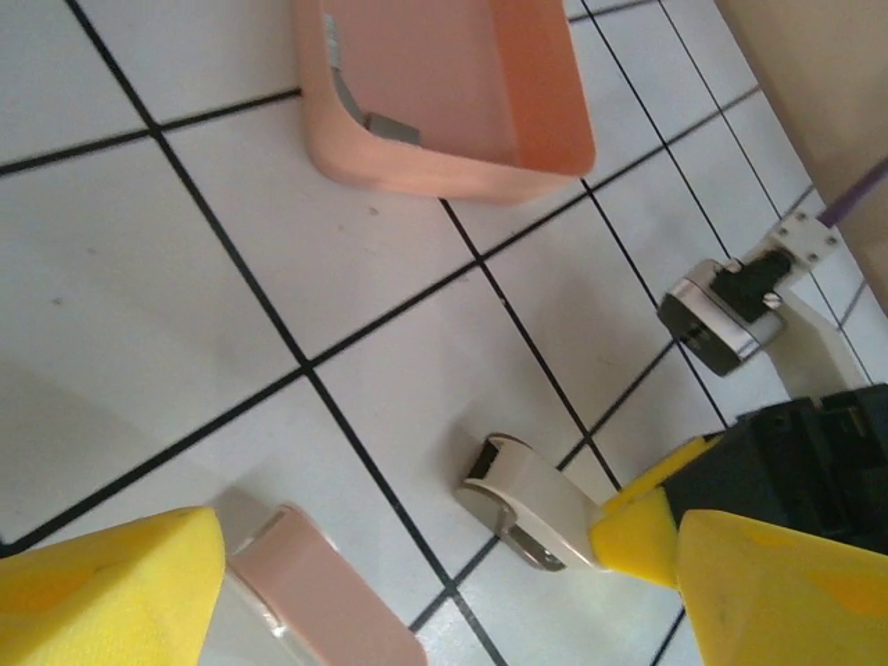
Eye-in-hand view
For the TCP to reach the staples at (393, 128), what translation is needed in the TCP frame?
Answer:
left: 2.4 centimeters / up: 4.7 centimeters / forward: 18.9 centimeters
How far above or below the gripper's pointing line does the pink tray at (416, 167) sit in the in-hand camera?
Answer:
up: 3.6 centimeters
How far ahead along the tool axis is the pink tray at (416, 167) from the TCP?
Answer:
15.3 centimeters
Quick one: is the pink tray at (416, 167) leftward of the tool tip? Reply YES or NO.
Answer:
YES
